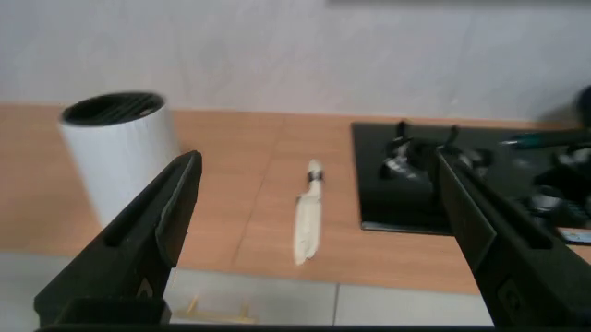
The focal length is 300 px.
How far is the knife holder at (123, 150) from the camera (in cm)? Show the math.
True size ≈ 14.1 cm
Edge pixels: (79, 169), (172, 130)
Size in the image = sqrt((172 - 79)^2 + (169 - 130)^2) = 101 px
Depth = focal length * true size / size in the image = 300 * 14.1 / 101 = 41.9 cm
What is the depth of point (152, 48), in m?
0.886
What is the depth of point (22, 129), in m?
0.823
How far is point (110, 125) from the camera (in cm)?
39.9
